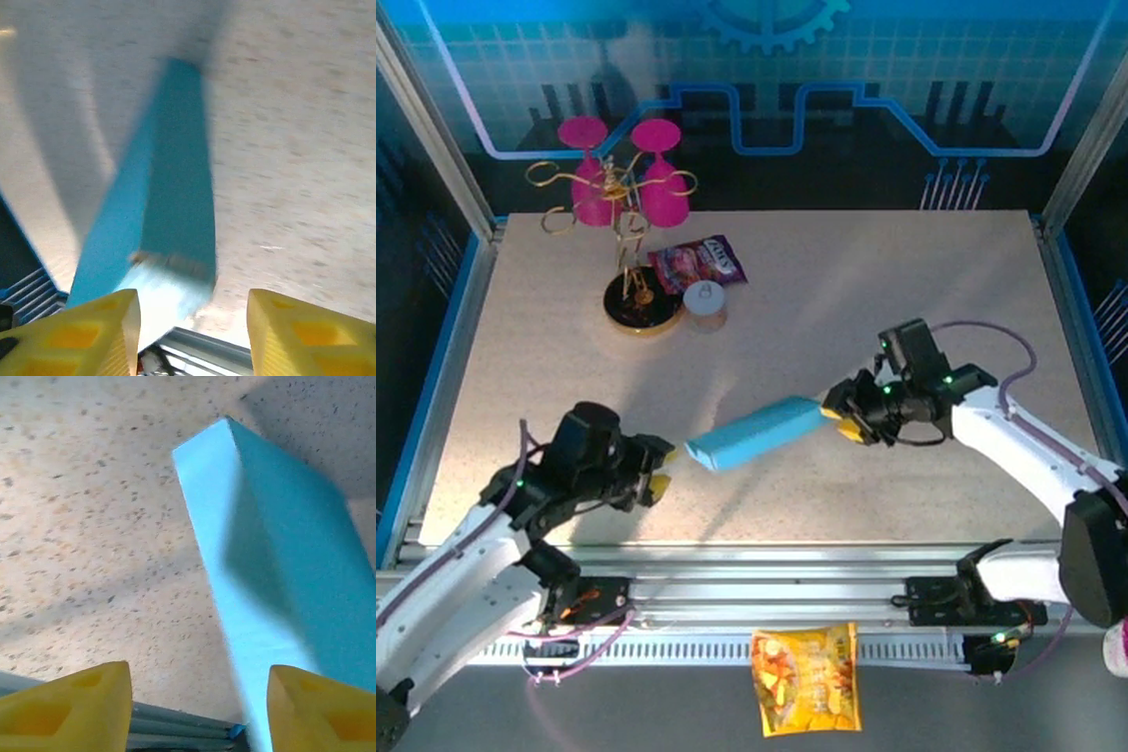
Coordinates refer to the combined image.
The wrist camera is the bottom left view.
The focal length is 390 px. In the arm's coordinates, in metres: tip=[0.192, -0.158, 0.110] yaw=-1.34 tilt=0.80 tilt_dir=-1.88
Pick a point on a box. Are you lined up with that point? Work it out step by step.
Box: pixel (293, 564)
Where the gripper would land, going straight down: (24, 482)
Offset right in the picture ≈ 0.067 m
Offset up in the picture ≈ -0.028 m
Picture right, in the arm's axes = (cos(yaw), sin(yaw)) = (cos(-1.34), sin(-1.34)) = (0.229, -0.973)
Picture up, in the arm's axes = (-sin(yaw), cos(yaw)) = (0.973, 0.229)
Move = offset right × picture right + offset up × picture up = 0.067 × (0.229, -0.973) + (-0.028) × (0.973, 0.229) = (-0.012, -0.072) m
New position = tip + move = (0.192, -0.158) + (-0.012, -0.072) = (0.180, -0.230) m
Distance to move = √((-0.012)² + (-0.072)²) = 0.073 m
Lined up (within 0.02 m)? 0.073 ≥ 0.02, so no
